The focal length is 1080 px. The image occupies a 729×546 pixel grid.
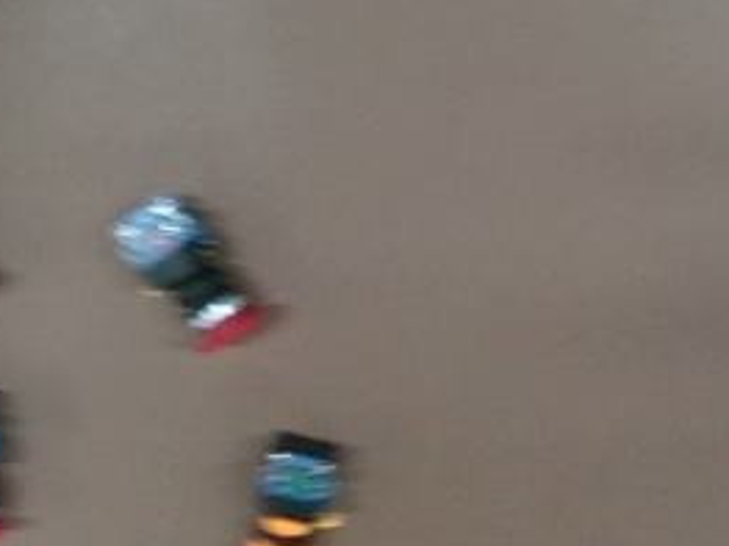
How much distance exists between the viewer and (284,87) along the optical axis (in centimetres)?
54.3

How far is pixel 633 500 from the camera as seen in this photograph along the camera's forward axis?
0.58 metres

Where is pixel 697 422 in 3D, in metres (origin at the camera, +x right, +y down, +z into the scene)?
(0.181, 0.081, 0.567)

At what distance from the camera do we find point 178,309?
22.39 inches

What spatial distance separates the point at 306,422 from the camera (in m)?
0.58

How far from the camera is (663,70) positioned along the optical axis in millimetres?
531

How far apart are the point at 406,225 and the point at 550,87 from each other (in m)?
0.10

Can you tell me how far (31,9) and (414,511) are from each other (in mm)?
324

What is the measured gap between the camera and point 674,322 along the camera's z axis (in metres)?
0.56

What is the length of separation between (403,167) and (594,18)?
121 millimetres

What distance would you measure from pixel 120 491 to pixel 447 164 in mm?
250

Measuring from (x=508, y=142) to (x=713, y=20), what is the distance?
0.389ft

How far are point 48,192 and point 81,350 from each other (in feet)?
0.28

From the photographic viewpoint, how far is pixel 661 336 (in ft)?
1.83

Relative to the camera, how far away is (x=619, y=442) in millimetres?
572

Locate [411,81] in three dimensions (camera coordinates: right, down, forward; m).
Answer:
(0.025, -0.095, 0.539)

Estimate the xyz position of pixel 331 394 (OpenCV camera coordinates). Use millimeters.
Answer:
(-17, 65, 575)

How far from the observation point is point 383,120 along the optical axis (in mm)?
544
